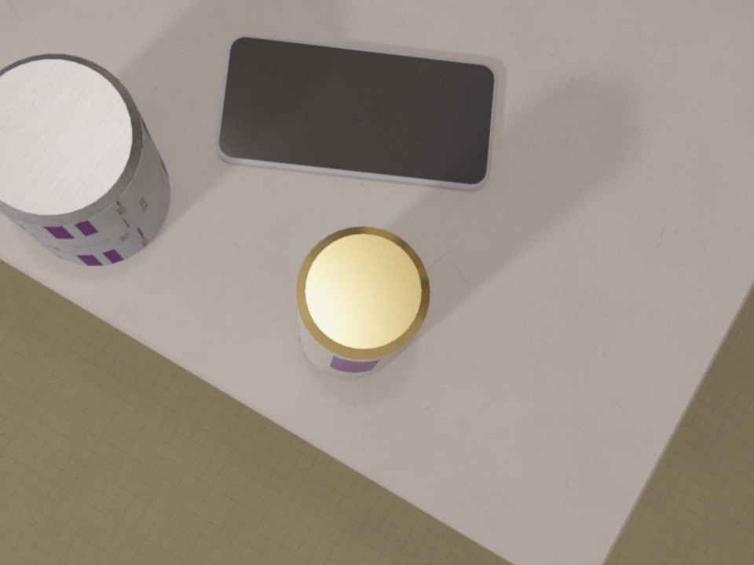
The distance of the spot at [382, 351] from the can at [78, 161] is about 5.9 in.
In this image, the depth of the spot at [48, 176] is roughly 18.5 in.
The spot at [382, 351] appears at a camera distance of 17.5 in.
Between the spot at [199, 267] and the spot at [430, 122], the distance is 5.5 in.
The actual distance between the spot at [437, 130] and the spot at [48, 176] is close to 8.1 in.
In the comparison between the spot at [430, 122] and the can at [78, 161], the closer to the camera is the can at [78, 161].
